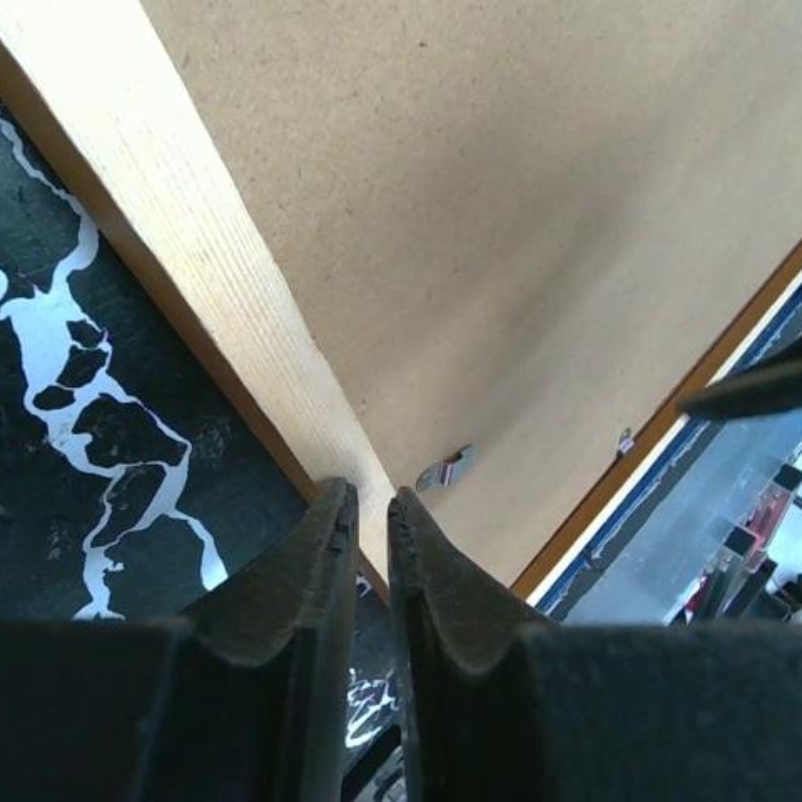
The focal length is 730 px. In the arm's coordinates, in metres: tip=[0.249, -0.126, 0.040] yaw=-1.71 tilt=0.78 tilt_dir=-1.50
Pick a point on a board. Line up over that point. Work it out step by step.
Board: at (455, 208)
Going straight down, the gripper lands at: (294, 434)
Gap right in the image ≈ 0.037 m
Gap up in the image ≈ 0.046 m
Image right, in the arm's axes = (cos(yaw), sin(yaw)) = (cos(-1.71), sin(-1.71)) = (-0.139, -0.990)
Image up, in the arm's axes = (-sin(yaw), cos(yaw)) = (0.990, -0.139)
Move = gap right · image right + gap up · image up = 0.037 · (-0.139, -0.990) + 0.046 · (0.990, -0.139) = (0.040, -0.043) m
Target = tip + move = (0.249, -0.126) + (0.040, -0.043) = (0.289, -0.169) m
Distance to move = √(0.040² + (-0.043)²) = 0.059 m
Lined up before the move (within 0.02 m)? 0.059 ≥ 0.02, so no
